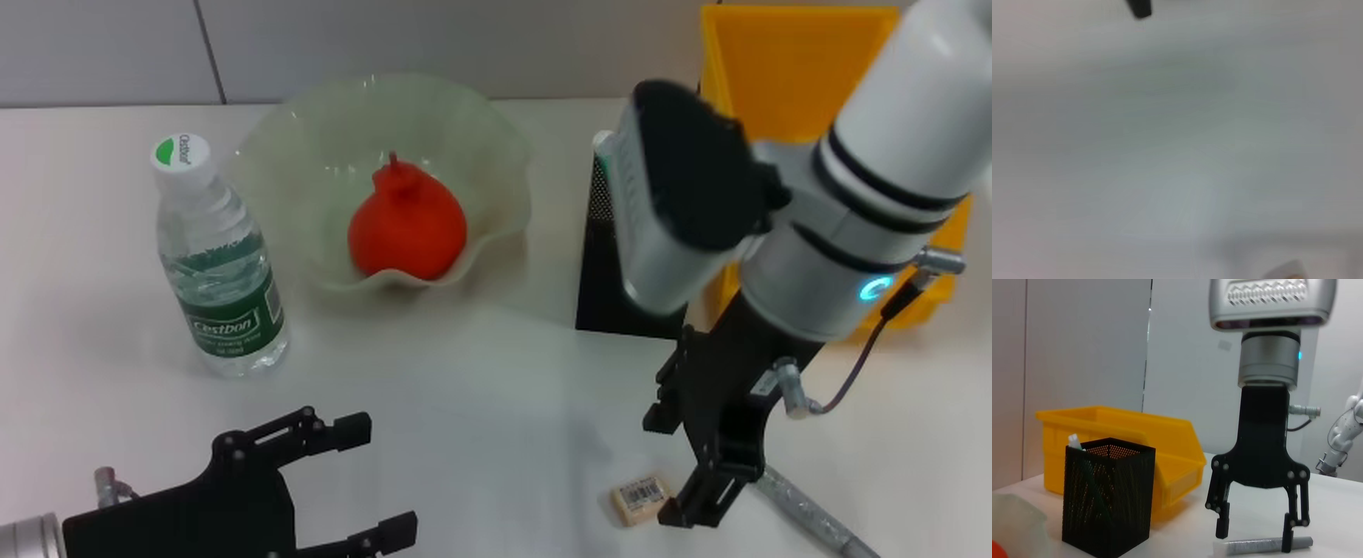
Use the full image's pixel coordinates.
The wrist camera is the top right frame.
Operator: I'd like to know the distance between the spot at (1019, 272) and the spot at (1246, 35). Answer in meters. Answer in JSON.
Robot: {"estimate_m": 0.202}
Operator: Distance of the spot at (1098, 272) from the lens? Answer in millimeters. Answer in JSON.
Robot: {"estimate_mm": 246}
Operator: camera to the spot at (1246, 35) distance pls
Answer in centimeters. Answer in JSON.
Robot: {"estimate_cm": 28.0}
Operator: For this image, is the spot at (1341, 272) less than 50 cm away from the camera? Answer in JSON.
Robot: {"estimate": true}
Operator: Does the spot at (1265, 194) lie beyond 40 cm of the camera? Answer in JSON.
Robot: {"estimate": false}
